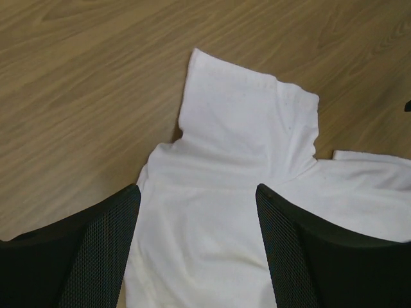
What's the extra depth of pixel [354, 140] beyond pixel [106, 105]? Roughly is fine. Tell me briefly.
Roughly 10 centimeters farther from the camera.

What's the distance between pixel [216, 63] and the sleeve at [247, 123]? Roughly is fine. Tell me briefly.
About 8 centimeters apart.

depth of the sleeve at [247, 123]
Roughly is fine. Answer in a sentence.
It's 31 centimeters away.

